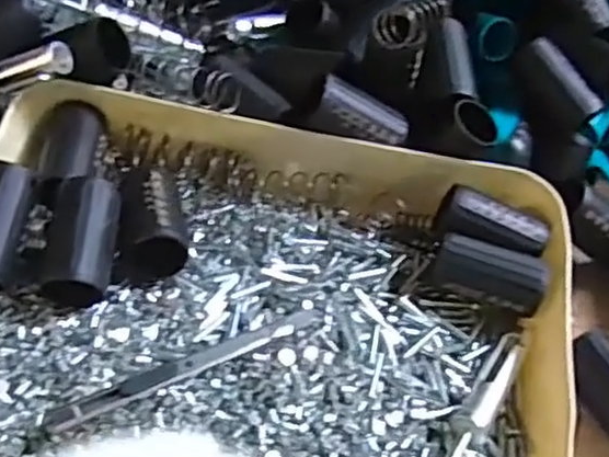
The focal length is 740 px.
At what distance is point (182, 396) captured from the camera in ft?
1.166

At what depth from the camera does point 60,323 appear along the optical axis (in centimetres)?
37.7

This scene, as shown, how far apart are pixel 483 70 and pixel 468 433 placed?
0.253m

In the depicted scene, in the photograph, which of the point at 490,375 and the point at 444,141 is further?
the point at 444,141

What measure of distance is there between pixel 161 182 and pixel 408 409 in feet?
0.590

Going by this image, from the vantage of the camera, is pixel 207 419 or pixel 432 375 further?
pixel 432 375

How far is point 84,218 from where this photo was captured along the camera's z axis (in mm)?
380

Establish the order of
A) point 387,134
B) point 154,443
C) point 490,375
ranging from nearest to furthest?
1. point 154,443
2. point 490,375
3. point 387,134

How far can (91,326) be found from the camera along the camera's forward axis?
1.244 feet

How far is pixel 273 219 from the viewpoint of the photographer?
1.482 ft

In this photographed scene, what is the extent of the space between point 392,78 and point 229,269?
15.7 centimetres

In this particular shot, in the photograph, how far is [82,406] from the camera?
1.104 ft

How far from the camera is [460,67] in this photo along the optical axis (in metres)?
0.458

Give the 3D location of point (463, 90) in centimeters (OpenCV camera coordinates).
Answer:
(9.7, -8.4, 45.1)

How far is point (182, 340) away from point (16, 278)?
0.319 feet

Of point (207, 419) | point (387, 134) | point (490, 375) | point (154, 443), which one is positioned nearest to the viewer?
point (154, 443)

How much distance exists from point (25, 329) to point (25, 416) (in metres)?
0.050

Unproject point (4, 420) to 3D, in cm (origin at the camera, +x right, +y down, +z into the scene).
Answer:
(-13.9, 8.9, 34.4)

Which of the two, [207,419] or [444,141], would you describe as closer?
[207,419]

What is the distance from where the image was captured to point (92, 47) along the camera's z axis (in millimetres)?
425

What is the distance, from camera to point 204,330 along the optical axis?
1.247ft

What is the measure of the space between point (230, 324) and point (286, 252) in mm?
68

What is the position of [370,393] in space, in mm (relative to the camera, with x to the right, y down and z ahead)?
(34, 85, 380)
